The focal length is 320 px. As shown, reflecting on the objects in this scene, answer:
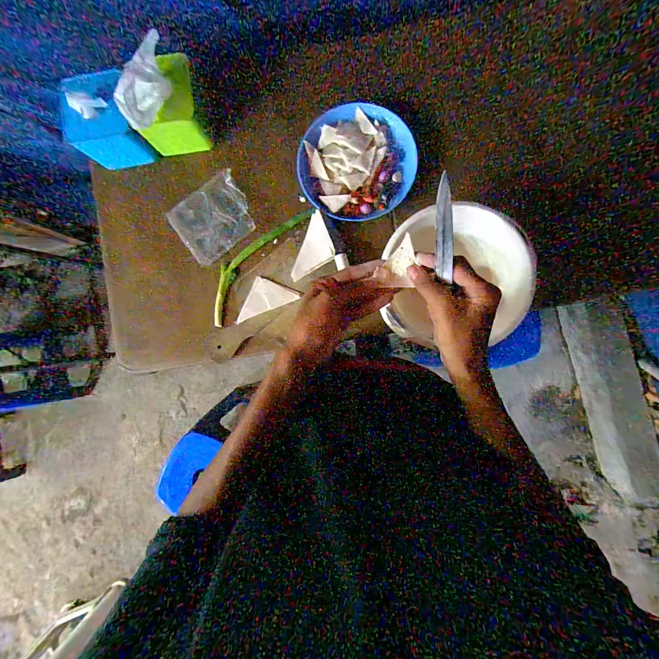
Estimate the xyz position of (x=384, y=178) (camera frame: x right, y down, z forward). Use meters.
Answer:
(0.107, -0.292, 0.612)

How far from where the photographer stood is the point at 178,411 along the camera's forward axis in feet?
4.463

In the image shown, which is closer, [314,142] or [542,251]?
[542,251]

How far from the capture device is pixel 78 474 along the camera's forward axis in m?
1.462

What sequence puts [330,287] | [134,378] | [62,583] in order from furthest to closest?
[62,583]
[134,378]
[330,287]

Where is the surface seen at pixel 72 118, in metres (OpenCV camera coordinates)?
(-0.433, -0.356, 0.531)

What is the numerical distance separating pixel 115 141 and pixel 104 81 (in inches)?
3.52

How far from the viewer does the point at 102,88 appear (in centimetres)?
54.7

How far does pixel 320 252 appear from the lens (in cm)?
60.7

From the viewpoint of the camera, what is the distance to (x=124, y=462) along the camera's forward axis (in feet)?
4.654

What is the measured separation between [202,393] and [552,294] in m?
1.319

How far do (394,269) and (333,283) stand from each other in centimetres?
7.1

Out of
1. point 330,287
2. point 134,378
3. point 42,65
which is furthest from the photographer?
point 134,378

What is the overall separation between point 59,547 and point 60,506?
19.5 centimetres

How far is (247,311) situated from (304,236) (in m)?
0.188

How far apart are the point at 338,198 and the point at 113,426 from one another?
1430 millimetres

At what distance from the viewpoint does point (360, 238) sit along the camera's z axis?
0.608m

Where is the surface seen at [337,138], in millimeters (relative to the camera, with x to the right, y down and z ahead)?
(15, -367, 604)

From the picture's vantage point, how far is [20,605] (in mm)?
1487

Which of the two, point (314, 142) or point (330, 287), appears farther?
point (314, 142)

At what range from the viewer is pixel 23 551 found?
145.3 cm

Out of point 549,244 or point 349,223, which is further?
point 349,223

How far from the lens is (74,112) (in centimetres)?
53.0
